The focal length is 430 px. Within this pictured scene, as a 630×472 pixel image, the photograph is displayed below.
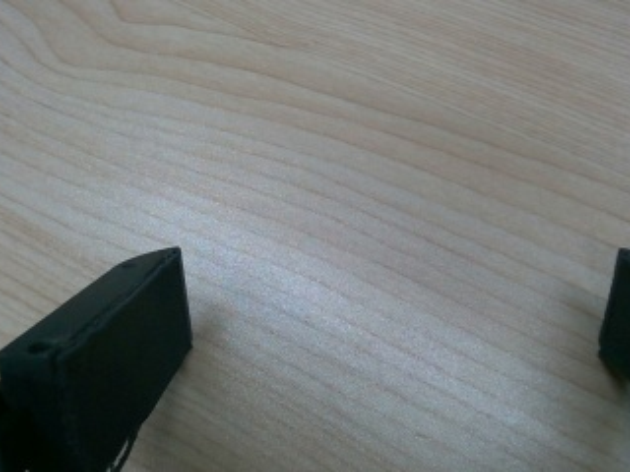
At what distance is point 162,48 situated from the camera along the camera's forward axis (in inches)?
5.74

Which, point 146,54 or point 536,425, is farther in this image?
point 146,54

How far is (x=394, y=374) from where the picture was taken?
0.305ft

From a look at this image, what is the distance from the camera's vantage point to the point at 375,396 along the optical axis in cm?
9.2

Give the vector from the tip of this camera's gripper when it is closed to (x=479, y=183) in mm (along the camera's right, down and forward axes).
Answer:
(25, -21, 1)

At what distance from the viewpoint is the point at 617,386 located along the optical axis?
3.42 inches

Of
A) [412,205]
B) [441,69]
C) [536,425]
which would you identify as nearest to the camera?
[536,425]

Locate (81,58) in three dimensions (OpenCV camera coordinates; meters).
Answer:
(-0.075, -0.058, 0.146)

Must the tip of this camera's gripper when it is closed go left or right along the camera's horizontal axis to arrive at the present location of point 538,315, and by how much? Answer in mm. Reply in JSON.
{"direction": "right", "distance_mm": 32}

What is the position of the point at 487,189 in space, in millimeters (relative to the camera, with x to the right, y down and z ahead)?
(46, -12, 111)

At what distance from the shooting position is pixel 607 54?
0.423ft

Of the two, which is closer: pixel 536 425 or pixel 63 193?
pixel 536 425

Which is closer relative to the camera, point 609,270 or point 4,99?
point 609,270

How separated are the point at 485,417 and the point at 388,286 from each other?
0.116 ft

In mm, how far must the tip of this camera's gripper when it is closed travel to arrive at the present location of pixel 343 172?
27

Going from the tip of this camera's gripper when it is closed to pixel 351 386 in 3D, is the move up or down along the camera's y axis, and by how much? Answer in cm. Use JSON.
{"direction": "down", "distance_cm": 2.6}

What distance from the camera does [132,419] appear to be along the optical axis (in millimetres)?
71

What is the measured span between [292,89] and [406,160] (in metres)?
0.043

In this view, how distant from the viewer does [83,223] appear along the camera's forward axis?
0.387 feet

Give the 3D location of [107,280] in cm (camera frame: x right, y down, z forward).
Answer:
(-3.4, 0.7, 7.4)

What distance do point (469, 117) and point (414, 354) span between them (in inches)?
2.83

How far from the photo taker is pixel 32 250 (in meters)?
0.116

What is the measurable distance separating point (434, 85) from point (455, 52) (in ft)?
0.055

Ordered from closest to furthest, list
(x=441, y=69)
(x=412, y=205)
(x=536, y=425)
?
1. (x=536, y=425)
2. (x=412, y=205)
3. (x=441, y=69)

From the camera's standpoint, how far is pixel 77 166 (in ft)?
0.415

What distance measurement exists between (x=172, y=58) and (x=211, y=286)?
82 millimetres

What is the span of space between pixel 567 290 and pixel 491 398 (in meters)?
0.033
